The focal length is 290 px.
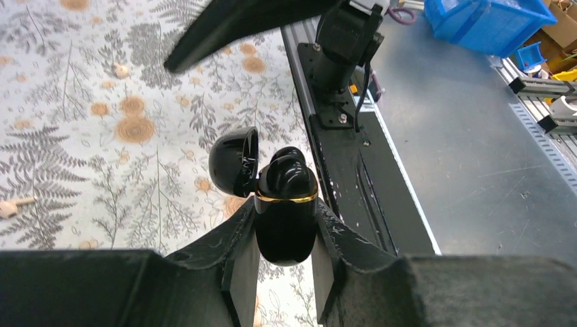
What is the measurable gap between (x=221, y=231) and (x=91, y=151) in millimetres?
330

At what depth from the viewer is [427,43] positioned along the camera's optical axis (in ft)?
2.202

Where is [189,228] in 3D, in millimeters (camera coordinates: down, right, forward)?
(69, -112, 325)

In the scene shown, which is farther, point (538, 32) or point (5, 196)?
point (538, 32)

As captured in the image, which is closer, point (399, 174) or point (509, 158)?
point (399, 174)

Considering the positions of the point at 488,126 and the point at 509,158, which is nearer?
the point at 509,158

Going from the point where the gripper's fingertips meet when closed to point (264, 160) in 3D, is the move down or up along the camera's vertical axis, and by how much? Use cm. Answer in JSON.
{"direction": "up", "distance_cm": 2.7}

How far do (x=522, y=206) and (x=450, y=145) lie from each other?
5.65 inches

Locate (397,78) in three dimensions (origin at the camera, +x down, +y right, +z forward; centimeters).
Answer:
(-17.3, 21.0, 57.0)

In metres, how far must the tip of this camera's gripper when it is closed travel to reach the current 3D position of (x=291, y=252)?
0.052

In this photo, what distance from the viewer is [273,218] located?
0.308ft

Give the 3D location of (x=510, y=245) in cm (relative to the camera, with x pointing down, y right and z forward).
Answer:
(11.4, 31.9, 41.8)

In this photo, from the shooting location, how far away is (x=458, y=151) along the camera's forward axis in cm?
49.9

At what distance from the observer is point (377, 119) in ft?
1.600

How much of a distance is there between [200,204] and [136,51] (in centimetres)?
27.9

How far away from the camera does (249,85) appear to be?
0.466 metres

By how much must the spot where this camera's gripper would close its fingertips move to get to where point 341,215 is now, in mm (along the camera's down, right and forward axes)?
(45, 69, 230)

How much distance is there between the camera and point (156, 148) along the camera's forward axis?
36.8cm

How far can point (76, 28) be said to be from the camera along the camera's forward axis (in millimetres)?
443

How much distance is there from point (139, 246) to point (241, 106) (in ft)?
0.776

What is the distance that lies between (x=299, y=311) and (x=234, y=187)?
0.257 metres

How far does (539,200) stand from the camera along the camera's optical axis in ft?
1.590

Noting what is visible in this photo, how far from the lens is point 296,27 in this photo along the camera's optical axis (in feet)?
1.906

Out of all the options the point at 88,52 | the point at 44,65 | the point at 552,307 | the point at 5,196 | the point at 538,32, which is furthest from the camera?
the point at 538,32

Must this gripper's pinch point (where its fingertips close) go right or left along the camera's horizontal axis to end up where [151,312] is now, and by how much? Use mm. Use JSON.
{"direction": "left", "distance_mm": 16}

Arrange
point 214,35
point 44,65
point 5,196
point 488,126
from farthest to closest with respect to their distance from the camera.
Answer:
1. point 488,126
2. point 44,65
3. point 5,196
4. point 214,35

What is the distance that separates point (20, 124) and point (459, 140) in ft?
2.106
